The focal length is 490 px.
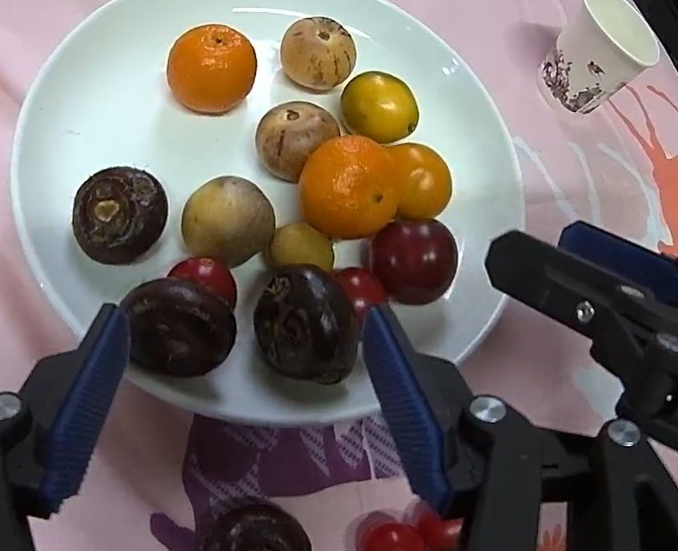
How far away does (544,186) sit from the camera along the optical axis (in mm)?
299

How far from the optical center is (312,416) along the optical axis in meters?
0.18

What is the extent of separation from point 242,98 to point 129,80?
0.206 ft

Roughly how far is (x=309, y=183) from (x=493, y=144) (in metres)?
0.12

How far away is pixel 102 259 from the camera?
7.56 inches

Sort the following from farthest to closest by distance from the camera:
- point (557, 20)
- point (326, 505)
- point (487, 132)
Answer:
point (557, 20) → point (487, 132) → point (326, 505)

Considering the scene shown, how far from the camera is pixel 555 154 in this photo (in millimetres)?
310

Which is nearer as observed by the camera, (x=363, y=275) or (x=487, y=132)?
(x=363, y=275)

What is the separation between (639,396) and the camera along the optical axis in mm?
95

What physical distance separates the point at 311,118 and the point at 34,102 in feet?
0.44

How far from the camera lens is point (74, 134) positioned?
20.7cm

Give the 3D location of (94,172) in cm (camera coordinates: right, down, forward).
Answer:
(-11.6, -4.7, 21.0)

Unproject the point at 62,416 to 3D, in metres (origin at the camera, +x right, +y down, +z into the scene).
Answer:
(-0.045, 0.026, 0.073)

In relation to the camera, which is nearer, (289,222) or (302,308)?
(302,308)

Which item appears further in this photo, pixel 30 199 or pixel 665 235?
pixel 665 235

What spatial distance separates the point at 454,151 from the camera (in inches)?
10.82

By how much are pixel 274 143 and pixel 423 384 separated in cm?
15.4

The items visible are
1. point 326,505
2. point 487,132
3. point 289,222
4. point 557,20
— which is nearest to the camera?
point 326,505

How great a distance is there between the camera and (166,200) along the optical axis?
0.660ft

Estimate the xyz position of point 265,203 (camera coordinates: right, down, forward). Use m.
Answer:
(-0.032, -0.031, 0.209)

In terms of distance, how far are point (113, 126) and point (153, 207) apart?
0.06 meters

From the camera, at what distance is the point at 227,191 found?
200 mm

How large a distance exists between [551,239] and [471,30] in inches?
6.49
